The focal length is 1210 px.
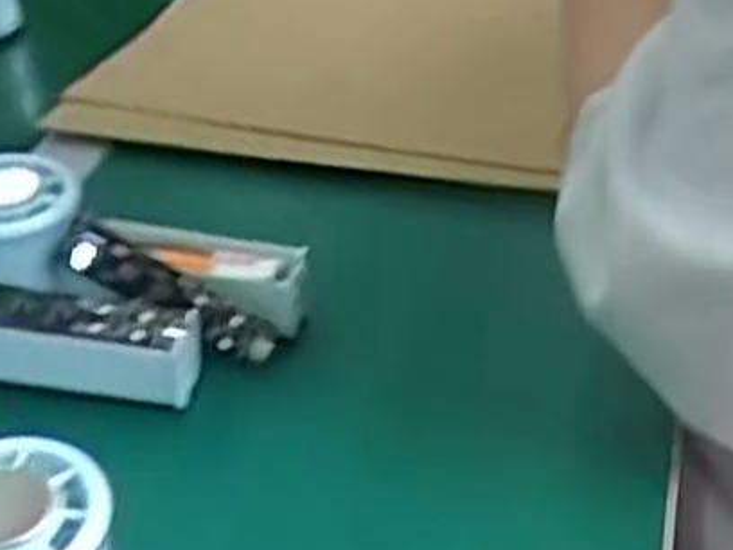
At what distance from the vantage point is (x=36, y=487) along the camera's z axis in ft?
1.153

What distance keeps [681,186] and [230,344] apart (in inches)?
7.60

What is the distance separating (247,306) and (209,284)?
1.7 cm

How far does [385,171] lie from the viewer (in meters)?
0.576

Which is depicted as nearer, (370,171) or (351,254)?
(351,254)

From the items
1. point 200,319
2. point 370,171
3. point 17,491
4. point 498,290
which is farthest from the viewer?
point 370,171

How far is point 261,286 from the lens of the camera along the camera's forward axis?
475 millimetres

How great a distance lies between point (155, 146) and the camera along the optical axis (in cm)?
61.3

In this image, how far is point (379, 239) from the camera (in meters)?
0.525

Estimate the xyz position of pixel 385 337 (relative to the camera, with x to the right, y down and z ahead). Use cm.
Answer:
(0.8, 2.6, 50.6)

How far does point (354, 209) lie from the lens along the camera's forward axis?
55.5 cm

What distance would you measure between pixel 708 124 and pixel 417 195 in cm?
22.0

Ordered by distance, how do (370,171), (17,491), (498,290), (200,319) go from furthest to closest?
(370,171), (498,290), (200,319), (17,491)

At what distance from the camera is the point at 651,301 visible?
370 mm

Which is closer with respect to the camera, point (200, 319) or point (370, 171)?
point (200, 319)

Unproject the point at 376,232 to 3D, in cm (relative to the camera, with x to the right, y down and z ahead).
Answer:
(0.4, -1.8, 53.1)

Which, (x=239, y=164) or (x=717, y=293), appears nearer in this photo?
(x=717, y=293)

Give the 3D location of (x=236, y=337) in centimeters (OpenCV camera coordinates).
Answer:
(-5.1, 2.4, 47.3)

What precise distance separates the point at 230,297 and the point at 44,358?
74 mm

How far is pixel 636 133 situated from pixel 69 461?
0.641ft

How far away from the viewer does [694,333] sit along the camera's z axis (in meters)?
0.372

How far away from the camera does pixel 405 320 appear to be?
50.6 cm

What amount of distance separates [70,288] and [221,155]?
14.6 centimetres
